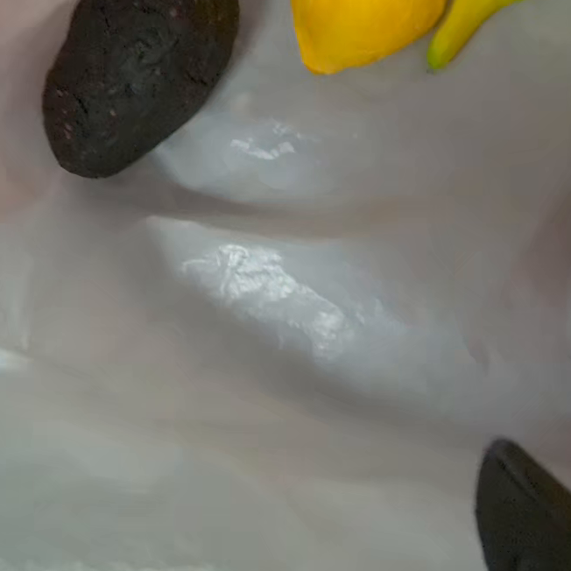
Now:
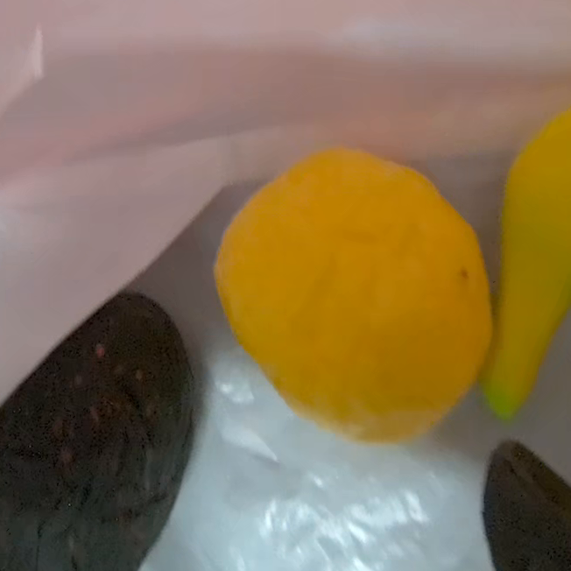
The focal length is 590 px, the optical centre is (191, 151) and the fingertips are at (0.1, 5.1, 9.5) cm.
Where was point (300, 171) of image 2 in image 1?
out of view
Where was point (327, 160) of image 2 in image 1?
out of view
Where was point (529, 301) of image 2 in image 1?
out of view
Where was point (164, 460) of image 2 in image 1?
[216, 58]
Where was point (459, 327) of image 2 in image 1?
out of view
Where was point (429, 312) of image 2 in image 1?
out of view
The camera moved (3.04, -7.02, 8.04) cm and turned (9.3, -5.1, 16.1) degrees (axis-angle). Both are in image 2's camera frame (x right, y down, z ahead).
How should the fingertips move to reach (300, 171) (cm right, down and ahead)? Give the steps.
In image 1: out of view, so can't triangulate
Depth by eye: about 12.2 cm
Right of the camera = (x - centre x) * depth / focal length = (300 - 191) * 12.2 / 590 = 2.3 cm
Down from the camera = (y - centre y) * depth / focal length = (171 - 151) * 12.2 / 590 = 0.4 cm
Offset = (right, down, depth) - fingertips = (2.3, 0.4, 12.2) - (0.1, 5.1, 9.5) = (2.2, -4.7, 2.7) cm
Would closing now pinch that exact spot? no
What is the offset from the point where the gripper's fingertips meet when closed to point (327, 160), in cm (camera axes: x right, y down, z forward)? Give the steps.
In image 1: out of view, so can't triangulate
Depth by eye: about 12.1 cm
Right of the camera = (x - centre x) * depth / focal length = (327 - 191) * 12.1 / 590 = 2.8 cm
Down from the camera = (y - centre y) * depth / focal length = (160 - 151) * 12.1 / 590 = 0.2 cm
Offset = (right, down, depth) - fingertips = (2.8, 0.2, 12.1) - (0.1, 5.1, 9.5) = (2.7, -4.9, 2.6) cm
Would closing now pinch that exact spot? no
